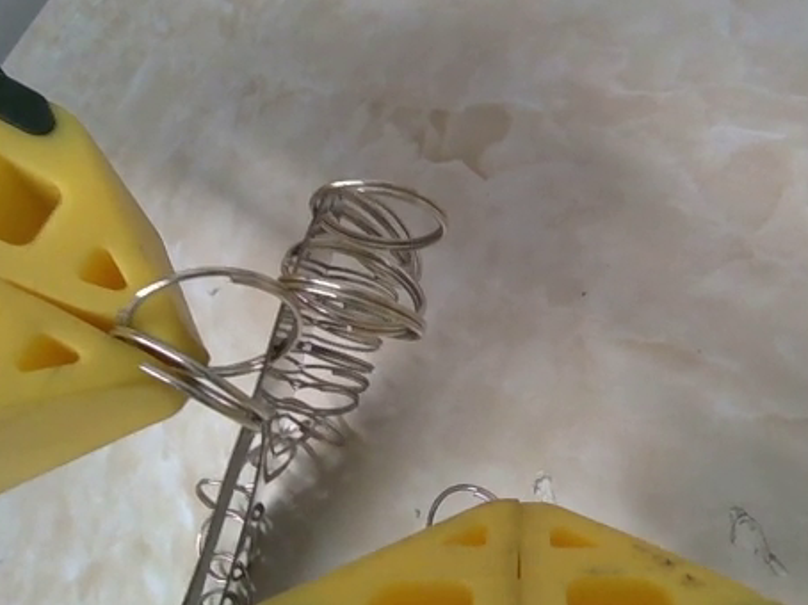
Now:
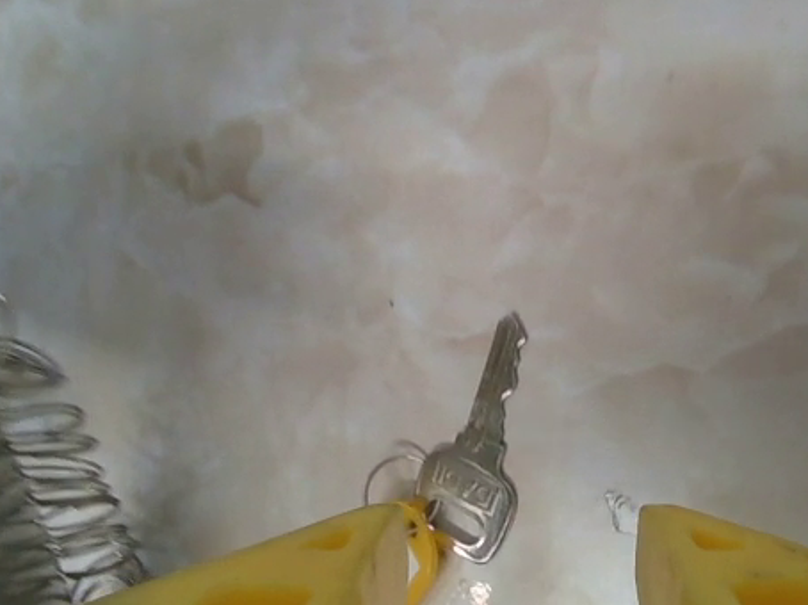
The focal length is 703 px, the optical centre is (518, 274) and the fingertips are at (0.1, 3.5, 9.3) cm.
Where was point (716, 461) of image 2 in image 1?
out of view
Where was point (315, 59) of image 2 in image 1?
[582, 81]
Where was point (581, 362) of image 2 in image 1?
[746, 393]
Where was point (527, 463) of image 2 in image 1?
[665, 462]
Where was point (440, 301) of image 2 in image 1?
[630, 306]
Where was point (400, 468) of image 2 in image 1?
[542, 431]
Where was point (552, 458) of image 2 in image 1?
[691, 464]
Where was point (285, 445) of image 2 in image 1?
[440, 382]
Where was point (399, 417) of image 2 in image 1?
[556, 388]
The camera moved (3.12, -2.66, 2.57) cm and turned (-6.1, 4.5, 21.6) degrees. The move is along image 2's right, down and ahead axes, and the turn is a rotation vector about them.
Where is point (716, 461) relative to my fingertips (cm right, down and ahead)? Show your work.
In image 1: out of view, so can't triangulate
Depth by eye ≈ 12.8 cm
Right of the camera = (x − centre x) × depth / focal length = (716 − 518) × 12.8 / 703 = 3.6 cm
Down from the camera = (y − centre y) × depth / focal length = (461 − 274) × 12.8 / 703 = 3.4 cm
Offset = (right, down, depth) − fingertips = (3.6, 3.4, 12.8) − (0.1, 3.5, 9.3) = (3.5, -0.1, 3.5) cm
Would closing now pinch that exact spot? no
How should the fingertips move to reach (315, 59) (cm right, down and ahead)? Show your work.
In image 1: (582, 81)
Lens distortion: small
With the camera's turn undone = (582, 81) rotated by (6.1, -4.5, -21.6) degrees = (437, -1)
Parallax in x = 437 − 315 = 122 px
Pixels from centre = 437 − 518 = -81 px
Depth = (focal length × move right − pixels from centre × move ahead) / parallax = (703 × 3.12 − (-81) × 2.57) / 122 = (2193.36 − (-208.17)) / 122 = 2401.53 / 122 = 19.7 cm
Right of the camera = (x − centre x) × depth / focal length = (315 − 518) × 19.7 / 703 = -5.7 cm
Down from the camera = (y − centre y) × depth / focal length = (59 − 274) × 19.7 / 703 = -6.0 cm
Offset = (right, down, depth) − fingertips = (-5.7, -6.0, 19.7) − (0.1, 3.5, 9.3) = (-5.8, -9.5, 10.4) cm
Would closing now pinch that exact spot? no
